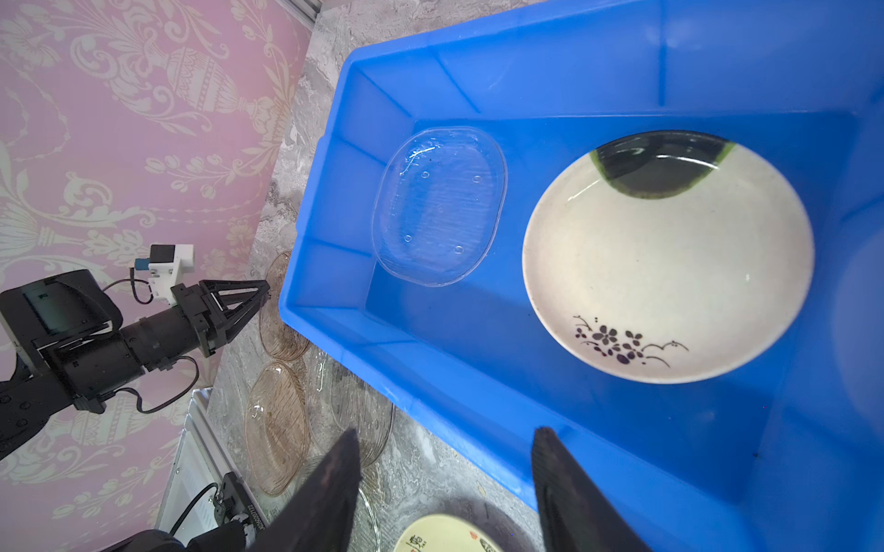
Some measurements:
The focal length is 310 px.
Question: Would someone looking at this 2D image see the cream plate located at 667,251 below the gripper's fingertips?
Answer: No.

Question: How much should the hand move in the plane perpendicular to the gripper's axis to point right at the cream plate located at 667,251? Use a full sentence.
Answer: You point straight at the cream plate located at 667,251 after moving 14.5cm to the right and 0.8cm up.

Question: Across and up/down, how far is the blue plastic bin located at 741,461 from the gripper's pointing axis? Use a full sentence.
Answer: In the gripper's frame, pointing the fingers straight at the blue plastic bin located at 741,461 calls for a shift of 16.6cm to the right and 7.8cm down.

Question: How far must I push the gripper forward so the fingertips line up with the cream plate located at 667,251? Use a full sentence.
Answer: The axial distance from the jaws to the cream plate located at 667,251 is 12.4cm.

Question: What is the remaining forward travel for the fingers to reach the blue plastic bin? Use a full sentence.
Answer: The axial distance from the jaws to the blue plastic bin is 4.9cm.

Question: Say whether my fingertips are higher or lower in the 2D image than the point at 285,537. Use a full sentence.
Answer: In the 2D image, the fingertips appear higher than the point at 285,537.

